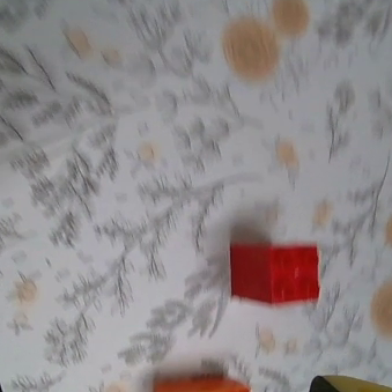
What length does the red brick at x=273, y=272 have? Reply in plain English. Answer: Estimated 4.8 centimetres.
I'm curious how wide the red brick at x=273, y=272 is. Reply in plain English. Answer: It's about 3.0 centimetres across.
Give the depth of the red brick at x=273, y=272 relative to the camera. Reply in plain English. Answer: Approximately 23.2 centimetres.
